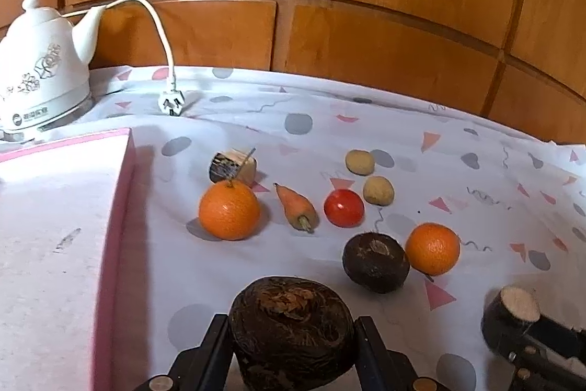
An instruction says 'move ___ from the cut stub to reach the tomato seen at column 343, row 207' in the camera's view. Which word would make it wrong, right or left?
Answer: Left
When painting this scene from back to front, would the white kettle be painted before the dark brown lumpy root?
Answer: Yes
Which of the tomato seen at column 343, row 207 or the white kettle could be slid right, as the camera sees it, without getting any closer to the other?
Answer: The tomato
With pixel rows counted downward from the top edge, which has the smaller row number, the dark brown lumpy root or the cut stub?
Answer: The cut stub
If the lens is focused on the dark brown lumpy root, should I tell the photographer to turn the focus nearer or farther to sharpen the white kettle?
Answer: Farther
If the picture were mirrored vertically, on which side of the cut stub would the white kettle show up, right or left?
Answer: Left
